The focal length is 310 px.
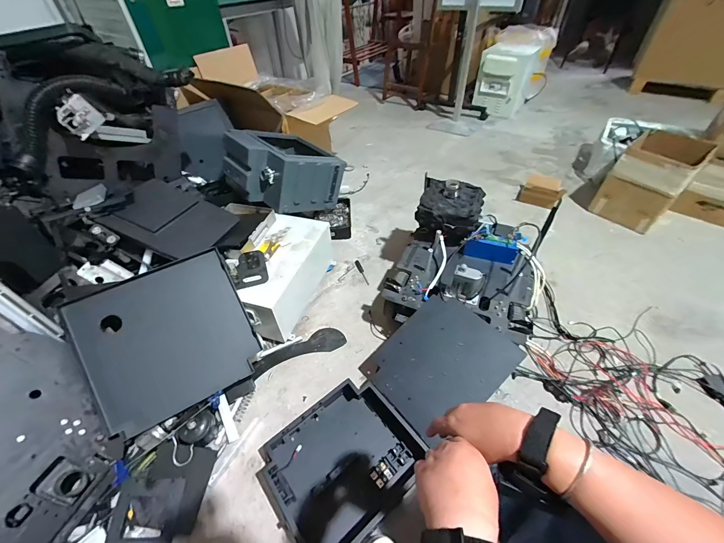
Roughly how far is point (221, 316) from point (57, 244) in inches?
18.29

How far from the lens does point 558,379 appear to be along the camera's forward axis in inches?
36.07

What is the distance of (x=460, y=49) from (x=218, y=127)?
4.748 ft

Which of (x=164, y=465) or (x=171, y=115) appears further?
(x=171, y=115)

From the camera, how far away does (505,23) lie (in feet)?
6.94

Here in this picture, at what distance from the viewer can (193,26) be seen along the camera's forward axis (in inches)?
59.40

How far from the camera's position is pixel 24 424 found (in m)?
0.68

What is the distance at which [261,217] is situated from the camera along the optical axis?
1.12 meters

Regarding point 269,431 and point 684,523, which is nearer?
point 684,523

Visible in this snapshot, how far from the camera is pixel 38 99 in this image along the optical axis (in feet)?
2.76

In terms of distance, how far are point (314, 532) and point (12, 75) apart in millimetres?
1362

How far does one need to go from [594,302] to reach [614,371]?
0.873 feet

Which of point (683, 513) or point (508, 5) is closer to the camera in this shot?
point (683, 513)

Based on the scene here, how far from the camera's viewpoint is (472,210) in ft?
3.24

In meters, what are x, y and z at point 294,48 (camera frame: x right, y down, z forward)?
(-0.485, -1.613, 2.249)

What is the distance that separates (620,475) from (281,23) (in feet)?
9.50

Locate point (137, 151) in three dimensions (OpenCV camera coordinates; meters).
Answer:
(-0.741, -0.398, 1.030)

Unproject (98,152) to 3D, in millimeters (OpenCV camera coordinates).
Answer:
(-797, -361, 941)

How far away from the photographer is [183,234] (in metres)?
0.97

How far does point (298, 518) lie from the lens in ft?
2.32

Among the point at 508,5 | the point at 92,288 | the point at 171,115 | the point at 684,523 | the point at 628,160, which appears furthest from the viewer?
the point at 508,5

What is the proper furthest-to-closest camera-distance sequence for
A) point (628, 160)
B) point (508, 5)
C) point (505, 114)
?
1. point (505, 114)
2. point (508, 5)
3. point (628, 160)

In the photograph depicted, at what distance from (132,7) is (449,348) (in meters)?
1.85
